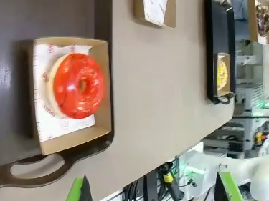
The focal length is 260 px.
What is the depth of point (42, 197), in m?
0.337
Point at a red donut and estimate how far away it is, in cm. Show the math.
Pixel: (77, 85)
Edge pixels: (78, 53), (78, 119)
Size in pixels = 119 − 53 = 66 px
True size ≈ 9.1 cm
Depth = focal length × true size / size in pixels = 260 × 9.1 / 66 = 35.8 cm
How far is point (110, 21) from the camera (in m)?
0.402
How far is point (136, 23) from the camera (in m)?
0.508
